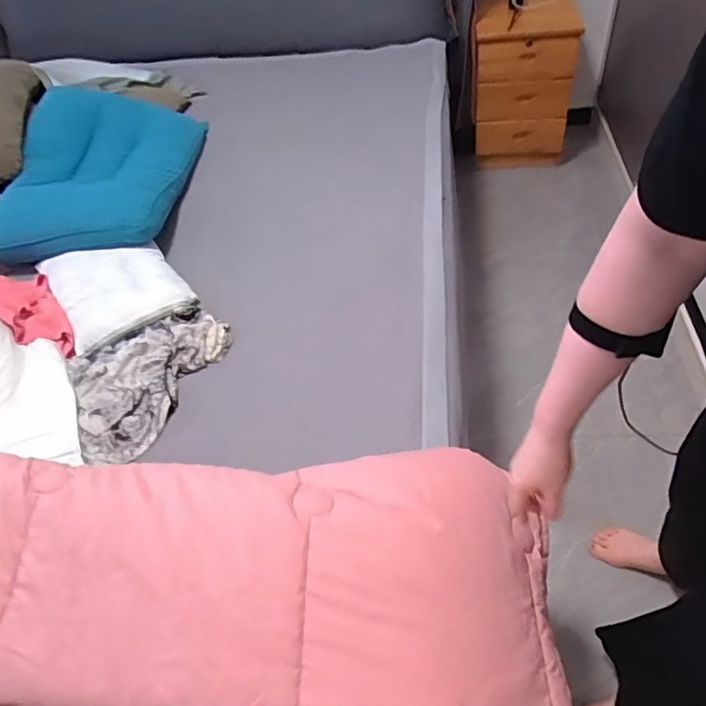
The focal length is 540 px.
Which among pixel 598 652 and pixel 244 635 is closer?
pixel 244 635

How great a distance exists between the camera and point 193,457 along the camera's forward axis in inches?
40.99

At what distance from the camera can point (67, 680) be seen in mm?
680

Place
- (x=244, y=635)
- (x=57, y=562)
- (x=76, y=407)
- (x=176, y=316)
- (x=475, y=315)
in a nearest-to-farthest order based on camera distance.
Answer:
(x=244, y=635) → (x=57, y=562) → (x=76, y=407) → (x=176, y=316) → (x=475, y=315)

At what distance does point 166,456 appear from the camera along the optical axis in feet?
3.318

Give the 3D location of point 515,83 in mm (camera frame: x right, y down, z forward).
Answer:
(622, -1019, 2012)

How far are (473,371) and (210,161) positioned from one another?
3.343 feet

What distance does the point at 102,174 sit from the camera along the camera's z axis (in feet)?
4.704

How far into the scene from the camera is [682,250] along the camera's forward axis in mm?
405

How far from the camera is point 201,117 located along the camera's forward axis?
70.23 inches

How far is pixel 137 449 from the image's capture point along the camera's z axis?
1007 millimetres

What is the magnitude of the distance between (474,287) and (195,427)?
1.190 metres

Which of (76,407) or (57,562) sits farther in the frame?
(76,407)

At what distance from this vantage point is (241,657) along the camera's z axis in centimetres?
64.1

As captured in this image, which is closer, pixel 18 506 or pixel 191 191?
pixel 18 506

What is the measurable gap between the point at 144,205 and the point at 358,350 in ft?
2.120

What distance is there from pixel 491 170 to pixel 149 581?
2106mm

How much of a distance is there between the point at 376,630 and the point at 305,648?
0.286ft

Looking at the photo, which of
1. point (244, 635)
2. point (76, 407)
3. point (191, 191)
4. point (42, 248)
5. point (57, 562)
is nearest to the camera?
point (244, 635)

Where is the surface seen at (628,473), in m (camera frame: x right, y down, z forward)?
(0.734, 0.322, 1.357)

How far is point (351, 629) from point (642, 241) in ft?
1.753

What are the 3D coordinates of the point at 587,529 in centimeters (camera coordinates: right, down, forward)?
(61.3, 46.0, 133.5)

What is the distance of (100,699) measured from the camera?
0.664m
